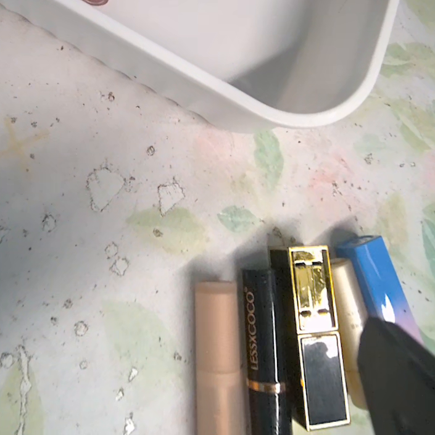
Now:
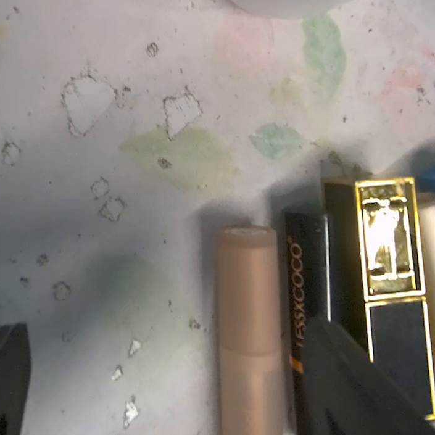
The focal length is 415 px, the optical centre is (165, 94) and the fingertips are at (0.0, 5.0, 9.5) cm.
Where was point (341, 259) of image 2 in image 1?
[282, 304]
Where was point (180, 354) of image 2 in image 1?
[166, 380]
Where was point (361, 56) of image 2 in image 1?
[293, 159]
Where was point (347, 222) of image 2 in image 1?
[284, 277]
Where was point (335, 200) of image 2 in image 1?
[277, 262]
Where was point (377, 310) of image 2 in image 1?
[305, 340]
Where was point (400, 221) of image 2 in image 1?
[319, 276]
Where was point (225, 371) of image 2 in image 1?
[200, 389]
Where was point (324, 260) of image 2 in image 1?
[270, 304]
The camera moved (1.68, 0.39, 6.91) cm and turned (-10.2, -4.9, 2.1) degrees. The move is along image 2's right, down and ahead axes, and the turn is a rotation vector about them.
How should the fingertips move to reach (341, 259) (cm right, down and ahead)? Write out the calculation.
Match in image 1: (282, 304)
Lens distortion: small, but non-square pixels can throw off triangulation
Depth by eye ≈ 14.2 cm
Right of the camera ≈ 6.0 cm
Down from the camera ≈ 5.3 cm
Offset = (right, down, depth) - fingertips = (6.0, 5.3, 14.2) - (0.0, 5.0, 9.5) = (6.0, 0.3, 4.7) cm
Is that point where the fingertips would close? no
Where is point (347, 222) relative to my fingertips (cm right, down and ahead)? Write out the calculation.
Match in image 1: (284, 277)
Lens distortion: small, but non-square pixels can throw off triangulation
Depth by eye ≈ 14.3 cm
Right of the camera ≈ 6.3 cm
Down from the camera ≈ 4.1 cm
Offset = (right, down, depth) - fingertips = (6.3, 4.1, 14.3) - (0.0, 5.0, 9.5) = (6.3, -0.9, 4.8) cm
Is that point where the fingertips would close? no
